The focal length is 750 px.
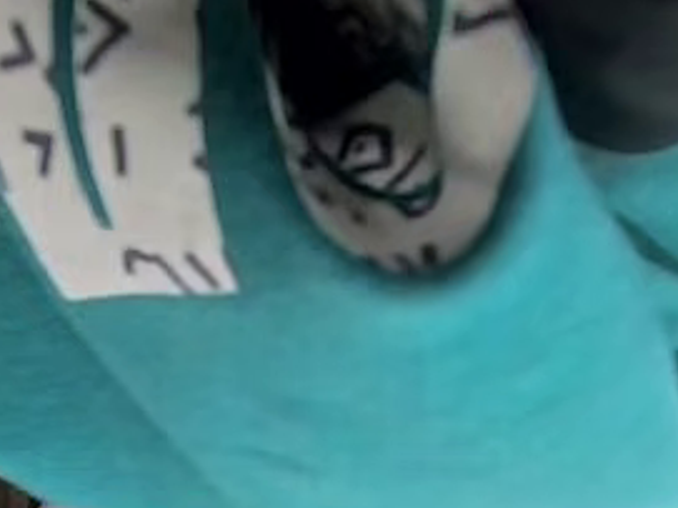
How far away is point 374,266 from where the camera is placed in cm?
6.9

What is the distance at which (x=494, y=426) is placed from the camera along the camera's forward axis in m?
0.082

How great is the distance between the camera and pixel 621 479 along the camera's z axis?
0.308 feet

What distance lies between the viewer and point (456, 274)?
0.069 m

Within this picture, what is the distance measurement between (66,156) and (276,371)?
0.095ft

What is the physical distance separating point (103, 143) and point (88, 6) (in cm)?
1.1

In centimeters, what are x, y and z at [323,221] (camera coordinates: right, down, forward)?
(-0.2, -0.3, 6.9)

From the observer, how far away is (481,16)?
2.54 inches

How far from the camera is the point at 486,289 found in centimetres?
7.0

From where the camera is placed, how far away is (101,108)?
66 mm

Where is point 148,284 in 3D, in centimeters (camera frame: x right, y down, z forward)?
(-1.8, 0.3, 7.2)

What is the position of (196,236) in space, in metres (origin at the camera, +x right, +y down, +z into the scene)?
(-0.013, -0.002, 0.070)

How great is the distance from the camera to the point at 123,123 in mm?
67

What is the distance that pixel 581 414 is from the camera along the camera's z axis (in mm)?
85
